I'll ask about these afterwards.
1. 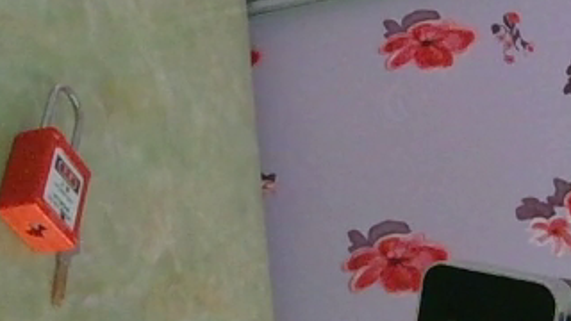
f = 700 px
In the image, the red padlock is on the left.
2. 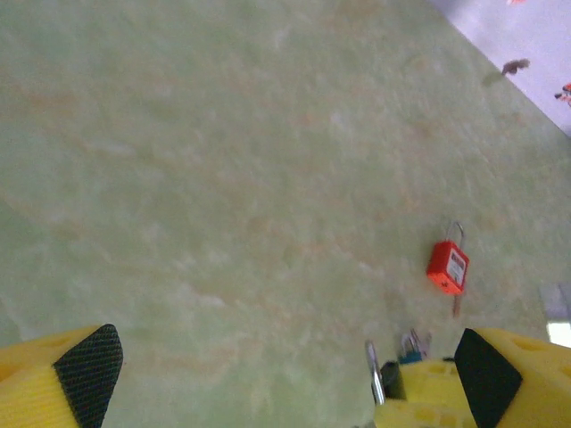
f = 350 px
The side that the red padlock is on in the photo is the right.
